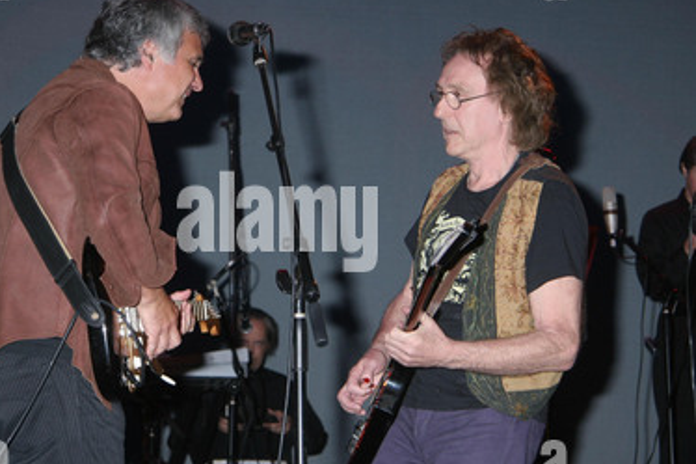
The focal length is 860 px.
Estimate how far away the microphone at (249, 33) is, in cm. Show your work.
Opposite edges: (227, 37), (269, 25)
Actual span across the view ≈ 14.1 cm
Span in the image = √((269 − 227)² + (37 − 25)²) = 44 px
Depth = focal length × actual span / span in the image = 860 × 14.1 / 44 = 275.6 cm
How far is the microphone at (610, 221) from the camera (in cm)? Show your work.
Opposite edges: (609, 186), (612, 248)
Actual span across the view ≈ 31.1 cm
Span in the image = √((612 − 609)² + (248 − 186)²) = 62 px
Depth = focal length × actual span / span in the image = 860 × 31.1 / 62 = 431.4 cm
